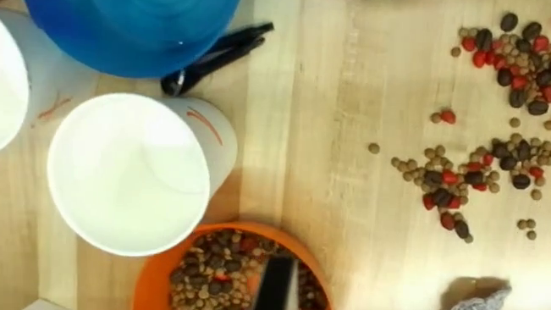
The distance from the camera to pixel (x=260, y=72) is 369 mm.
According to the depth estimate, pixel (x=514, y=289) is 358 mm from the camera.
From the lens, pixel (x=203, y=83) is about 379 mm away.
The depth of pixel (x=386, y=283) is 374 mm.
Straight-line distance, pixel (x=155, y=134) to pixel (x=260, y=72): 79 mm.
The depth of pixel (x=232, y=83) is 375 mm.
